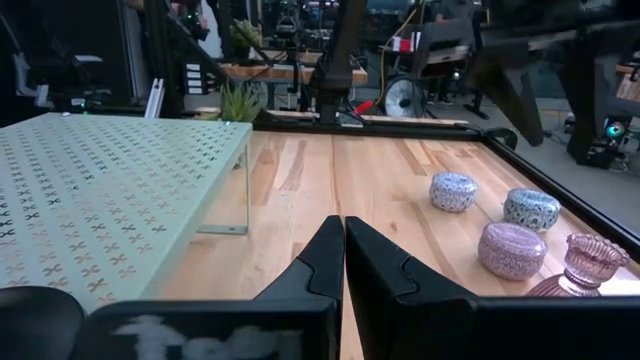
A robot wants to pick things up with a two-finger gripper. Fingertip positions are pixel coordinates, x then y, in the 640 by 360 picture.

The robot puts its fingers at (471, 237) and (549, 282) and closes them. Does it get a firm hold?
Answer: Yes

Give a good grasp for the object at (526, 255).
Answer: [[468, 242], [551, 275]]

